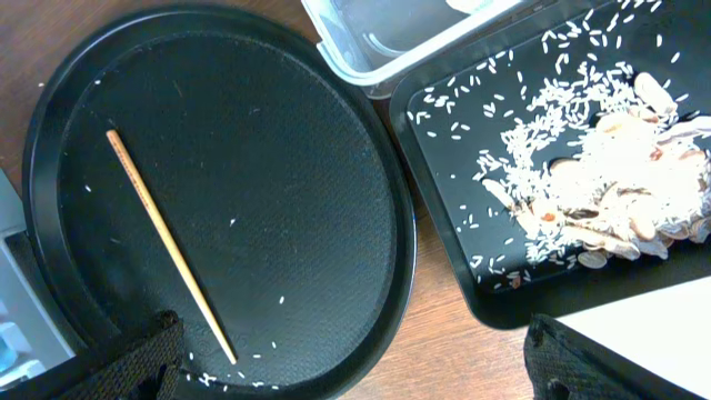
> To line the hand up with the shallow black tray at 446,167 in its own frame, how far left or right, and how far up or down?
Right 69 millimetres, down 20 millimetres.
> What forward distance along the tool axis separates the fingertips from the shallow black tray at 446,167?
186 millimetres.
